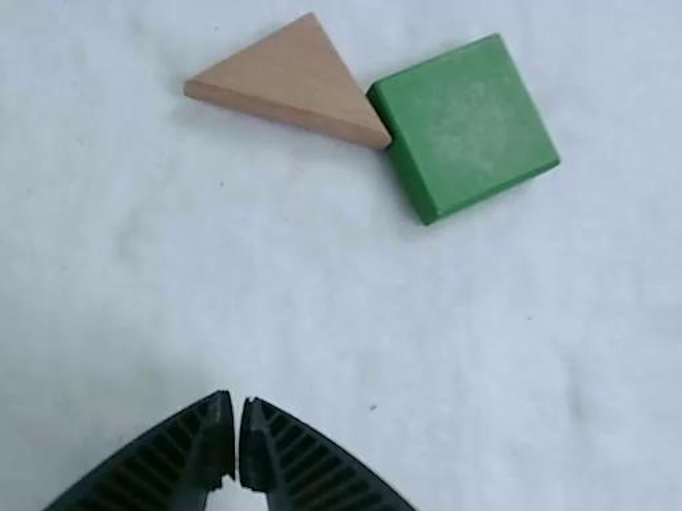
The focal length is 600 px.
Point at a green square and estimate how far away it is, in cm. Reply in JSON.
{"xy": [458, 112], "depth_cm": 14.0}
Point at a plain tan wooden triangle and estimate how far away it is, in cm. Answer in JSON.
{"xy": [290, 79], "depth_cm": 13.5}
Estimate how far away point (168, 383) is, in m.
0.13
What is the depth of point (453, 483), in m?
0.14
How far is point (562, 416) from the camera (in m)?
0.15
